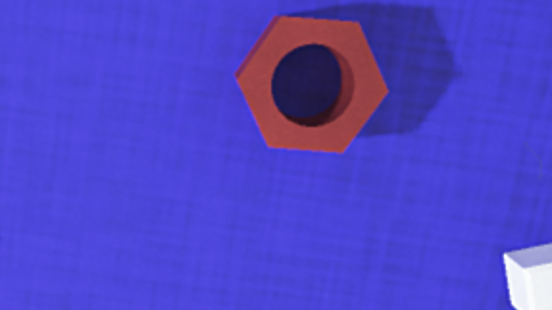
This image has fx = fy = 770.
Operator: Let me check the distance from the point at x=179, y=18 to the cube seen at x=547, y=282. In cm, please. No need to be exact. Format: JSON
Robot: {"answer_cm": 14}
Operator: Tell me the distance between the camera and the cube seen at x=547, y=282. In cm, please. No need to be exact. Format: JSON
Robot: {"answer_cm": 25}
Operator: Quick sanity check: the nut seen at x=345, y=104 more than 40 cm out from the camera? Format: JSON
Robot: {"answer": false}
Operator: Is distance camera to the point at x=250, y=305 smaller than 10 cm? Format: JSON
Robot: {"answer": false}
Operator: What's the z-distance of the point at x=47, y=151 from the camera in cm? No need to be exact. Format: JSON
Robot: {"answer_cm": 24}
Operator: What's the camera's distance to the point at x=326, y=124 in cm? No need to be exact. Format: JSON
Robot: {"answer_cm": 23}
Operator: What's the distance from my viewpoint to the point at x=179, y=18 in cm? No need to be exact. Format: JSON
Robot: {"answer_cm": 24}
Operator: How far away does the point at x=352, y=124 sit from the point where this was shot in cm? No need to be exact. Format: JSON
Robot: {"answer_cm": 23}
